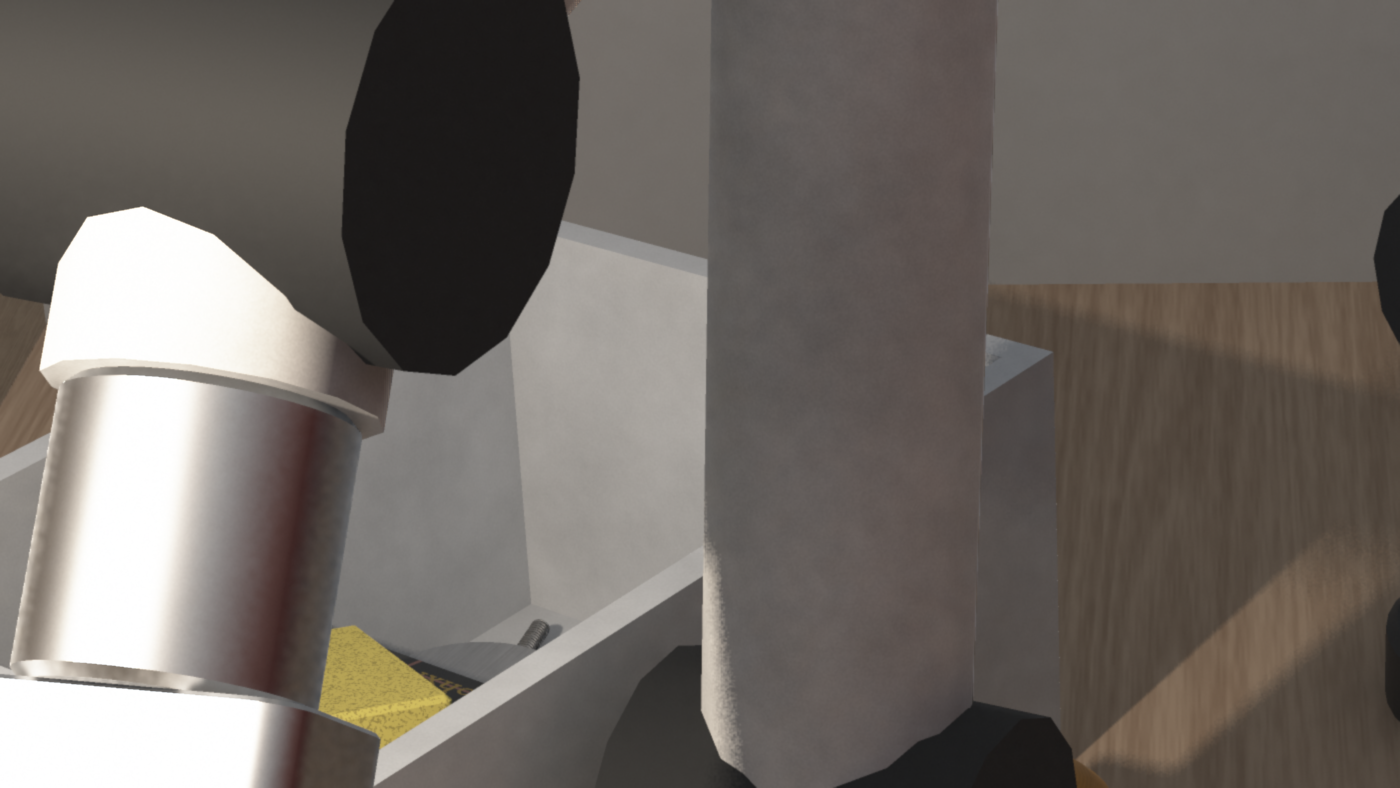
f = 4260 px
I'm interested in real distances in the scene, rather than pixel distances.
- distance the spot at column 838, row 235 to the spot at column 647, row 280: 41 cm.
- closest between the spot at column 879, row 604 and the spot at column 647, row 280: The spot at column 879, row 604.
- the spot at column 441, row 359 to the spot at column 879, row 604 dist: 26 cm.
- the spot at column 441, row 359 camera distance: 101 cm.
